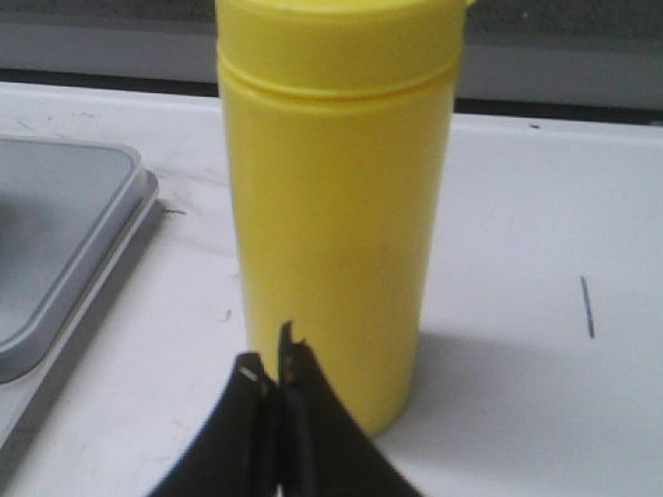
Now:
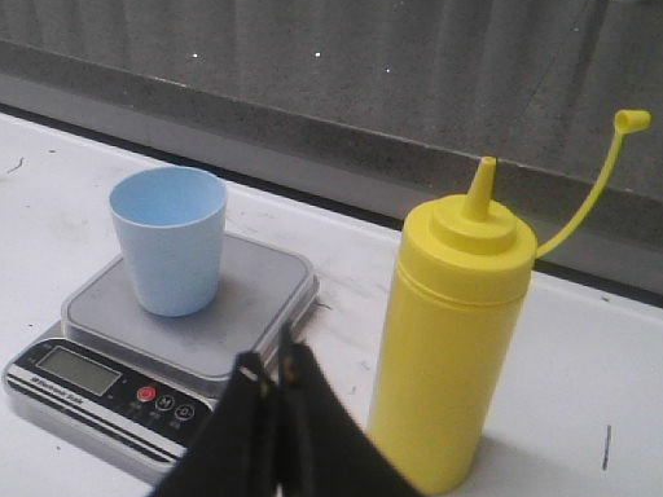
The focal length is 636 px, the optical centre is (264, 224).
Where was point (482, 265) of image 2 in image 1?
[373, 4]
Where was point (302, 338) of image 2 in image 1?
[148, 260]
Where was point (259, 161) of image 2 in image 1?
[60, 45]
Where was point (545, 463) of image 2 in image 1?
[513, 351]
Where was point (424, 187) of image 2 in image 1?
hidden
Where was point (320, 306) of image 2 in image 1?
[168, 212]
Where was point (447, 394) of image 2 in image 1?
[356, 281]
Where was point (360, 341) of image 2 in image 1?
[230, 246]
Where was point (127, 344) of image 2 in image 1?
out of view
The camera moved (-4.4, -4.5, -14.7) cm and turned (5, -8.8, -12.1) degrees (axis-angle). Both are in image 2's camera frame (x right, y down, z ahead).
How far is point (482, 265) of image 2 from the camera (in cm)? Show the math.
Match in image 1: (373, 4)
Lens distortion: small
With the camera's turn undone = (373, 4) rotated by (-5, 8.8, 12.1) degrees = (512, 94)
Shift in y = 94 - 265 = -171 px
Pixels from centre = 94 - 224 = -130 px
Depth = (focal length * move down - pixels from centre * move ahead) / shift = (636 * (-4.5) - (-130) * (-14.7)) / (-171) = (-2862 - 1911) / (-171) = -4773 / (-171) = 27.9 cm
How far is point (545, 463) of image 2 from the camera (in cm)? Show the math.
Match in image 1: (513, 351)
Lens distortion: small
With the camera's turn undone = (513, 351) rotated by (-5, 8.8, 12.1) degrees = (599, 487)
Shift in x = 599 - 545 = 54 px
Pixels from centre = 599 - 264 = 335 px
Depth = (focal length * move right - pixels from centre * move ahead) / shift = (636 * (-4.4) - 335 * (-14.7)) / 54 = (-2798.4 - (-4924.5)) / 54 = 2126.1 / 54 = 39.4 cm
